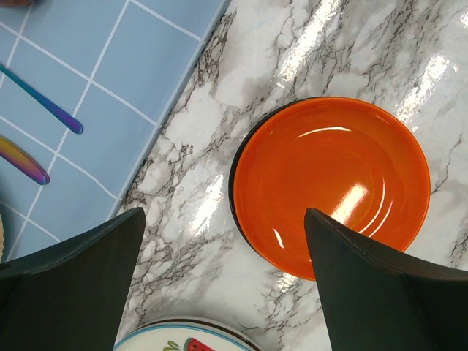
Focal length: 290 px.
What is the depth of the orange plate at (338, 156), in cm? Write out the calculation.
Real size: about 15.2 cm
Edge pixels: (233, 214), (422, 152)
Apparent size = sqrt((422 - 233)^2 + (214 - 152)^2) = 199 px
Distance = focal length * real size / apparent size = 290 * 15.2 / 199 = 22.2 cm
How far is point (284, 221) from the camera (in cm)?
24.8
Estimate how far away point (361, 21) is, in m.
0.233
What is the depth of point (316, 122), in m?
0.227
